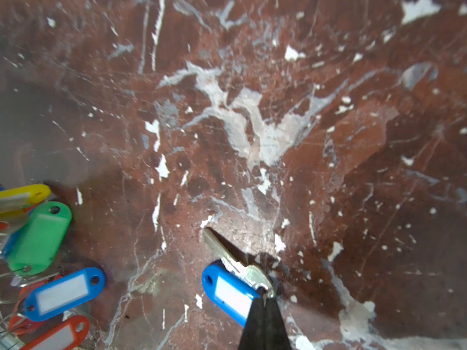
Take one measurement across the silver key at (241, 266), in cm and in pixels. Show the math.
Physical size ≈ 5.1 cm
Edge pixels: (203, 237), (275, 293)
Size in pixels = sqrt((275 - 203)^2 + (293 - 237)^2) = 91 px
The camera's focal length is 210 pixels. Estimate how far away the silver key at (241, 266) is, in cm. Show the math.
Distance = focal length * physical size / size in pixels = 210 * 5.1 / 91 = 11.8 cm
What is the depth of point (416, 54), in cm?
8.3
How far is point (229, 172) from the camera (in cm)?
11.6
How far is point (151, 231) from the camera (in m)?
0.140
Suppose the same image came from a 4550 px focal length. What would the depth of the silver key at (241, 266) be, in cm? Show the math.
Distance = focal length * physical size / size in pixels = 4550 * 5.1 / 91 = 255.0 cm
